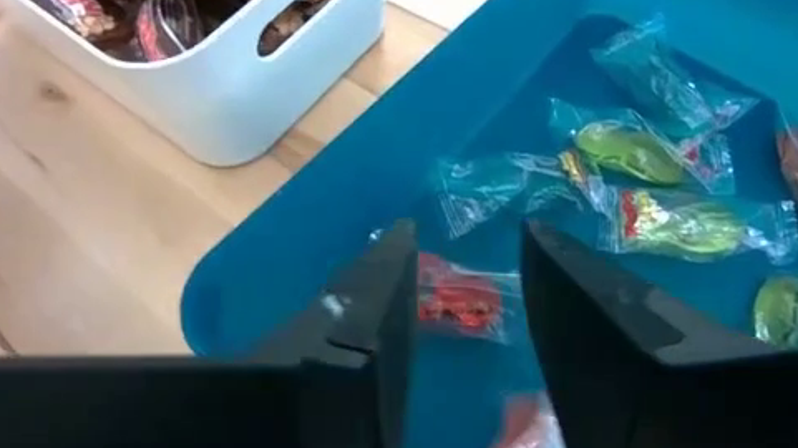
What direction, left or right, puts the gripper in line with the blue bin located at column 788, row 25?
Right.
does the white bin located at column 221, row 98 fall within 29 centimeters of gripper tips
Yes.
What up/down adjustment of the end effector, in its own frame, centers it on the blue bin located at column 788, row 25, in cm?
Up 2.6 centimeters.
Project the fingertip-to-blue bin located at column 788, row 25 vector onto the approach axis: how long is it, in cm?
Around 14.5 centimeters.
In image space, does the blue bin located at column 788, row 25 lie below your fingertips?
No.
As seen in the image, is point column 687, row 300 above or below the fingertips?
Below.
